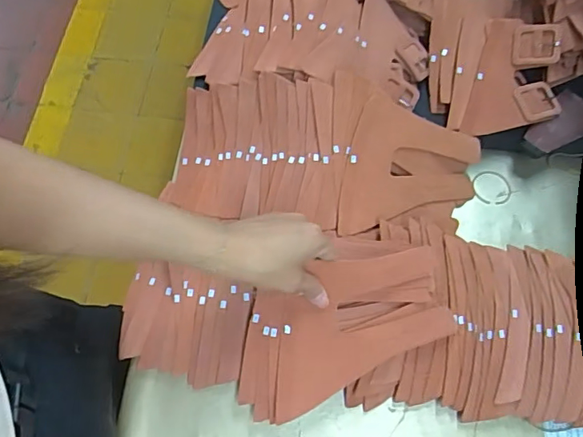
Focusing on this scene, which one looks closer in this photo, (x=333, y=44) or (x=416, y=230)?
(x=416, y=230)

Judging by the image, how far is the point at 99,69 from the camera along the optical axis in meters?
1.60

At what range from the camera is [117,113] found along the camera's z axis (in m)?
1.57

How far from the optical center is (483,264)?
1.713 ft

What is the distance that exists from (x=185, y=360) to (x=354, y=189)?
25.5 centimetres

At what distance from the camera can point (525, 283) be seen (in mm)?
520

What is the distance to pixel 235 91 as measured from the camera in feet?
1.98

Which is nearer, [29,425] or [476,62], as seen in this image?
[29,425]

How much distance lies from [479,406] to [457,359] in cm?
4.9

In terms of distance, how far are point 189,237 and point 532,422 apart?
0.39m

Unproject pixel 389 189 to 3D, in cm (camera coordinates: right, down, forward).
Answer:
(10.9, -3.3, 57.0)

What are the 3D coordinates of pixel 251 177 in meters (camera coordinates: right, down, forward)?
(-0.047, -0.048, 0.589)

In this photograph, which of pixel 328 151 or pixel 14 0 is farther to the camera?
pixel 14 0

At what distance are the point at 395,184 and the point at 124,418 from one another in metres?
0.38

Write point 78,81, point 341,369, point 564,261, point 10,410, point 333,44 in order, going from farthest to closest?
point 78,81 > point 333,44 > point 564,261 > point 341,369 > point 10,410

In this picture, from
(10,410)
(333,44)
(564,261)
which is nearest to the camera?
(10,410)

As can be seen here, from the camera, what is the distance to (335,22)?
61.5cm

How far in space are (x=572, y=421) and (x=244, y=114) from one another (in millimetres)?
474

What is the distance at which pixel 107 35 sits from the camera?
5.442 ft

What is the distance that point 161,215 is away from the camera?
1.264ft

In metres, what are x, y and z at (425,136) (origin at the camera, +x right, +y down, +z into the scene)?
(0.151, -0.092, 0.574)

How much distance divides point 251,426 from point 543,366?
11.64 inches

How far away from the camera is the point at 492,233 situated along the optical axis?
600mm
